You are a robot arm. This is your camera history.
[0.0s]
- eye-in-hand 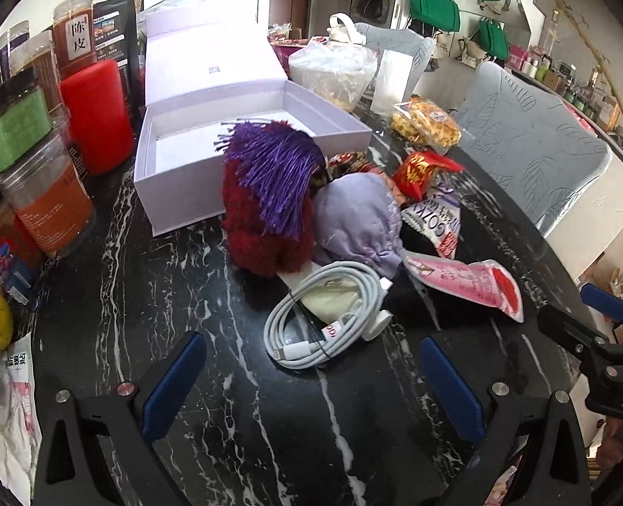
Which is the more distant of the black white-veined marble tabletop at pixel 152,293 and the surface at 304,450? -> the black white-veined marble tabletop at pixel 152,293
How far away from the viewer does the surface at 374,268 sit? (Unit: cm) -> 15.7 centimeters
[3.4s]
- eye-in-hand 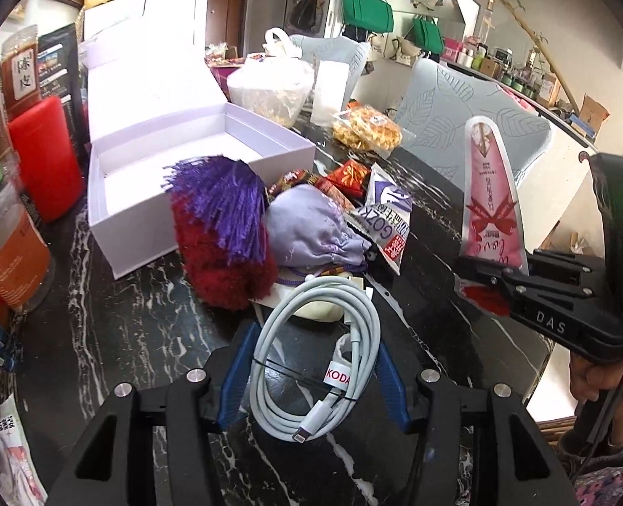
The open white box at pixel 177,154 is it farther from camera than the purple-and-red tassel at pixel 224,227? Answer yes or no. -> yes
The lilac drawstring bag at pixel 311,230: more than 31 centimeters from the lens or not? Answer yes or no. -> no
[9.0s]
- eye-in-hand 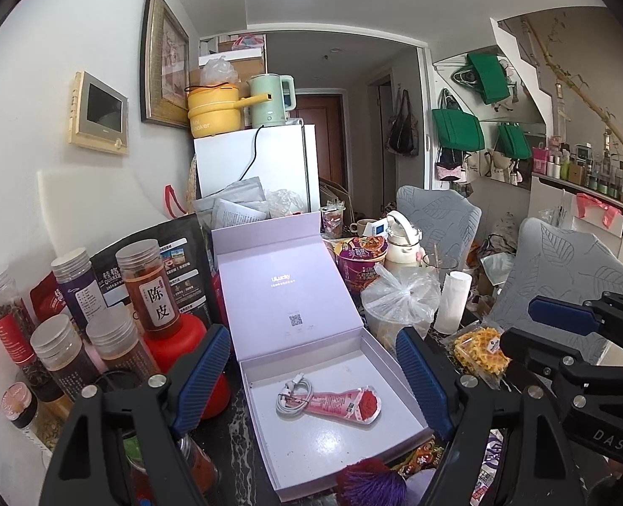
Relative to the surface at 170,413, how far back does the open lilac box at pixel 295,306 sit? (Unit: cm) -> 38.4 centimeters
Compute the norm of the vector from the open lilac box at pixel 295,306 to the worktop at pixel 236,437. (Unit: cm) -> 24.3 centimeters
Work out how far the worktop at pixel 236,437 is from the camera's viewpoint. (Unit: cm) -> 29.5 centimeters
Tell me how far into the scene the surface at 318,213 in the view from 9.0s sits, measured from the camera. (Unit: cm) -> 53.3 centimeters
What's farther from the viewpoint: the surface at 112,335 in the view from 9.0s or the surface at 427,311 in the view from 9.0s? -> the surface at 427,311 in the view from 9.0s
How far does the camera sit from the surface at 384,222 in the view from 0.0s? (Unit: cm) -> 15.6 centimeters
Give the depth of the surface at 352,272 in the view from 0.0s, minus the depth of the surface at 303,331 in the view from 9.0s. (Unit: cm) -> -26.9 centimeters
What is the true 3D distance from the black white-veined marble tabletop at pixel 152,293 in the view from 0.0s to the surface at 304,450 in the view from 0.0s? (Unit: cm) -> 14.9 centimeters
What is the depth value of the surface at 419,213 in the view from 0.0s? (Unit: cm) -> 18.5 centimeters
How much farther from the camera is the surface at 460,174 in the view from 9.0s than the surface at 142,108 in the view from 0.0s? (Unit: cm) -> 140.0 centimeters
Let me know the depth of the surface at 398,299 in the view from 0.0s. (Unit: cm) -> 18.2 centimeters
